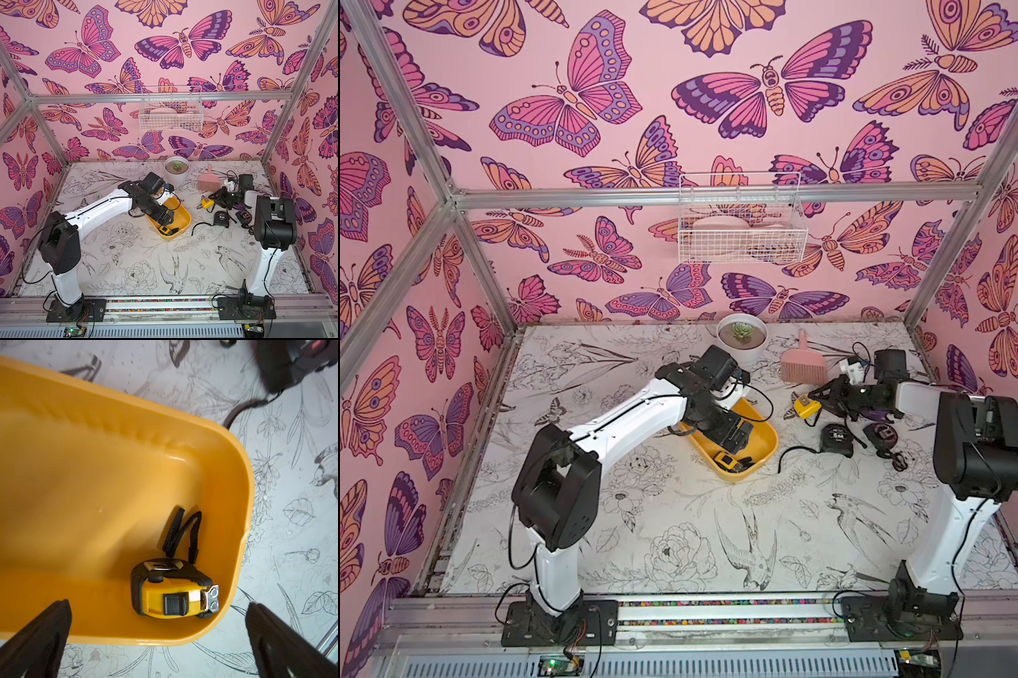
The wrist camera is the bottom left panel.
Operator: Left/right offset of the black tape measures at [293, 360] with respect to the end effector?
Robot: 12.6 cm right
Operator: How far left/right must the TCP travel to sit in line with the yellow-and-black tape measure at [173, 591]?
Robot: 0.9 cm right
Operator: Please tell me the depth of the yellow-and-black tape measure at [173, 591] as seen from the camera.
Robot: 14.6 cm
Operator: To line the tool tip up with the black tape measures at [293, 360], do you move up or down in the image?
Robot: up
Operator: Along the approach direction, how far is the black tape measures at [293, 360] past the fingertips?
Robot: 15.6 cm
